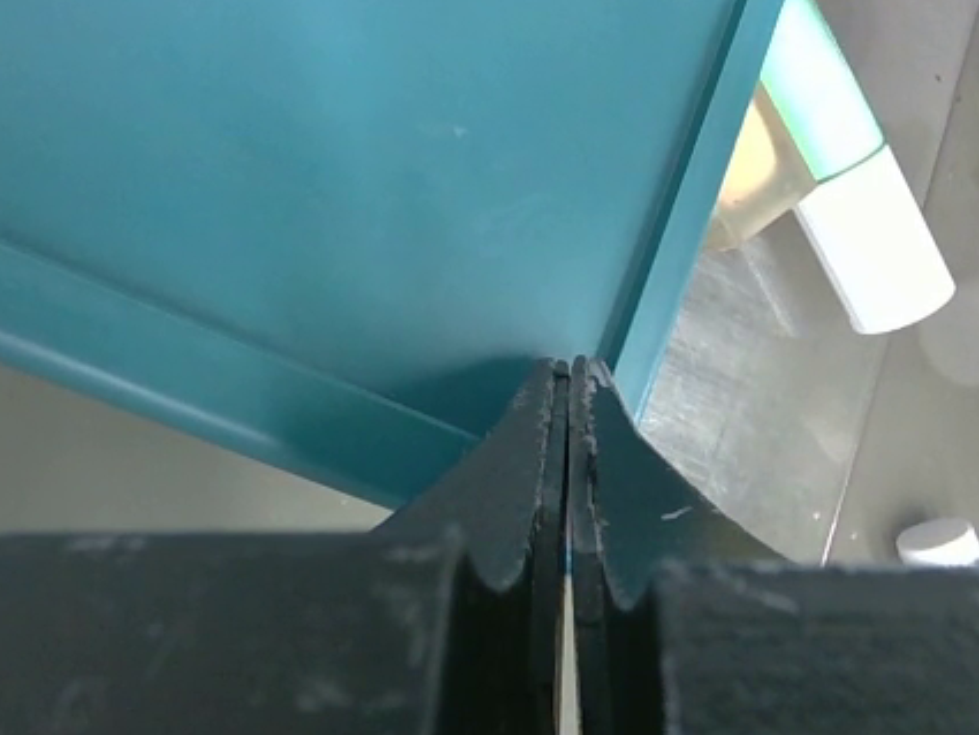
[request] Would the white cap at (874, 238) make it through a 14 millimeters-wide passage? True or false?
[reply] False.
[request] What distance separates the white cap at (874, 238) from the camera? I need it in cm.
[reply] Looks like 24.4 centimeters.
